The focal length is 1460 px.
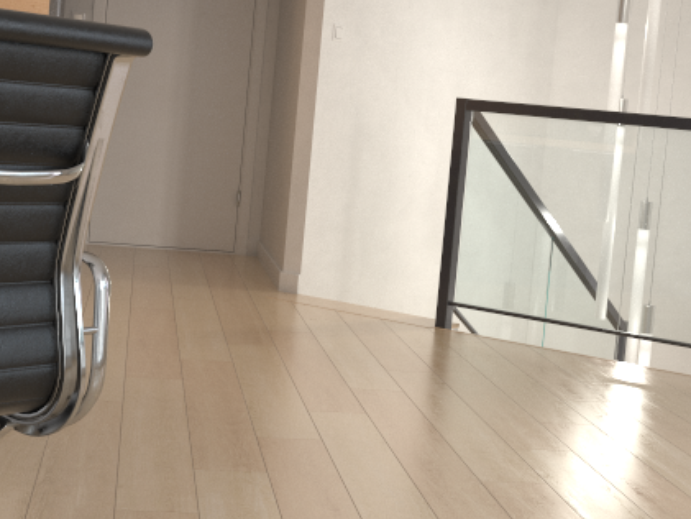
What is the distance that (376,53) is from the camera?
7300mm

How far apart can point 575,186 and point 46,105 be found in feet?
13.7

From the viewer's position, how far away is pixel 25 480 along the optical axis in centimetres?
340

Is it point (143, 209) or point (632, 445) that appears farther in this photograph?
point (143, 209)

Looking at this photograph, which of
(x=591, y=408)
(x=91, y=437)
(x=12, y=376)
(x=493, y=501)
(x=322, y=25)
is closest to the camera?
(x=12, y=376)

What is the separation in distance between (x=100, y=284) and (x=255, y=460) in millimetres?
1668

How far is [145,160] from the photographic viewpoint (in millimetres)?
8474

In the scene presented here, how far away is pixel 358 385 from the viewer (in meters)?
4.87

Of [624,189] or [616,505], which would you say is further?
[624,189]

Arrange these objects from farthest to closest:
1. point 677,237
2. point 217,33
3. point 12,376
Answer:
point 217,33 → point 677,237 → point 12,376

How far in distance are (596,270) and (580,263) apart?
79mm

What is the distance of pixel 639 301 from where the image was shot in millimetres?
5780

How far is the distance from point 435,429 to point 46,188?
7.91 ft

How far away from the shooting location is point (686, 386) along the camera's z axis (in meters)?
5.36

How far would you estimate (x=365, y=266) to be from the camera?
7464 mm

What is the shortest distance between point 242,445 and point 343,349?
171 cm

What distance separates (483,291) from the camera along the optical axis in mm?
6228

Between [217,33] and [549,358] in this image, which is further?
[217,33]

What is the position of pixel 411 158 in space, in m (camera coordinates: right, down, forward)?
(0.35, -0.53, 7.66)

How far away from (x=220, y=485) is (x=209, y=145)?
5187 millimetres

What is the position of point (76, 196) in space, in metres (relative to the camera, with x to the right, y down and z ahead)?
(-0.38, -0.09, 2.08)

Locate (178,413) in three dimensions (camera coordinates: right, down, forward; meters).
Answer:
(-0.48, 0.44, 4.23)

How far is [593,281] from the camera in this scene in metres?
5.90
